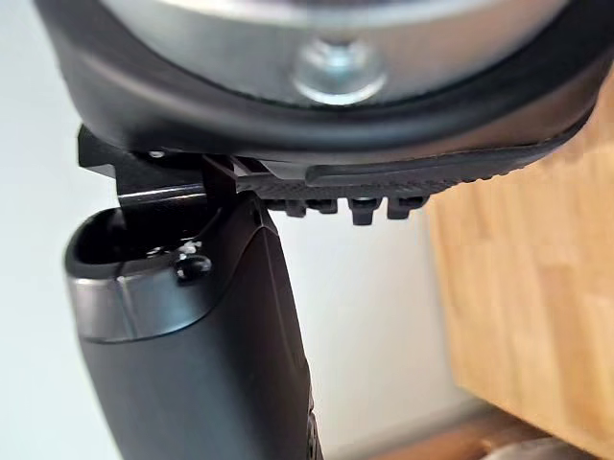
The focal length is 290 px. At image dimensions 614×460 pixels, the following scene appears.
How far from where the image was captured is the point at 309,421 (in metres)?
0.09

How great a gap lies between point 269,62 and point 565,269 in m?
0.38

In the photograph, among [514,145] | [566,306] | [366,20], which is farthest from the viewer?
[566,306]

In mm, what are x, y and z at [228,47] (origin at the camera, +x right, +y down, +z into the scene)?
(-13, -28, 43)

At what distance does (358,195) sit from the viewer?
8.7cm

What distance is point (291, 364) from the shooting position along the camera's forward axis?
0.08 metres

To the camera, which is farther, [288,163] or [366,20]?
[288,163]

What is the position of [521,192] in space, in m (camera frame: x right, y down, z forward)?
(0.241, -0.049, 0.335)

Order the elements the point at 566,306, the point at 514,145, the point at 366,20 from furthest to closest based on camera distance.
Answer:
the point at 566,306, the point at 514,145, the point at 366,20

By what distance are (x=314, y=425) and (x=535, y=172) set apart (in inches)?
13.66

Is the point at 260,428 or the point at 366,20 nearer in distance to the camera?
the point at 366,20

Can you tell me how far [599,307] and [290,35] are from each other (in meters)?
0.38

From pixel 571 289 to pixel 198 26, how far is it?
394mm

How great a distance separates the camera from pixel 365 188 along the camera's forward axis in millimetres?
83

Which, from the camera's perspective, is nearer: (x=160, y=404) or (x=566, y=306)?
(x=160, y=404)

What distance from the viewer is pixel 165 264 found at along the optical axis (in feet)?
0.16

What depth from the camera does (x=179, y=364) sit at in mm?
51

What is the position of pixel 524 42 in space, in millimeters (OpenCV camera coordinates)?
(33, -30, 45)

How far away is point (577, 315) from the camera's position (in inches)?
11.73

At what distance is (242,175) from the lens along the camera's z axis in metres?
0.08

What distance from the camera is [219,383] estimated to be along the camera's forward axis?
0.181 ft

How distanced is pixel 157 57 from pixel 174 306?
0.132ft

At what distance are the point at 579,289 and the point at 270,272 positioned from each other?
359mm
